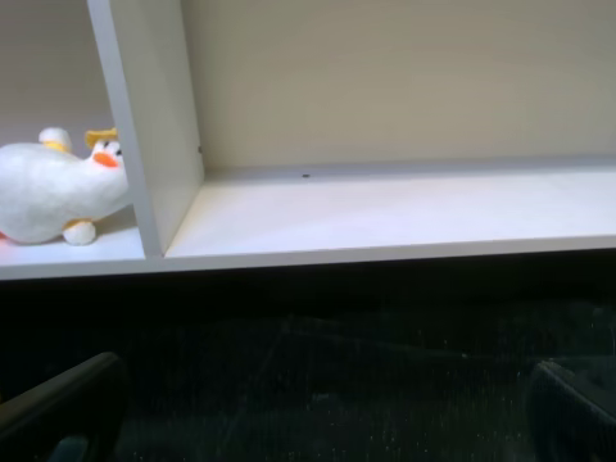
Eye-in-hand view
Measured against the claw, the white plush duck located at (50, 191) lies left.
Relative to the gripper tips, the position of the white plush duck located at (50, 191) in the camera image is higher.
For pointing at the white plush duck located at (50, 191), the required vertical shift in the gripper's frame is down.
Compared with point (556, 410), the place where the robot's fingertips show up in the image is higher.
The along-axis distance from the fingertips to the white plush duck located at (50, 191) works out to 203 mm.
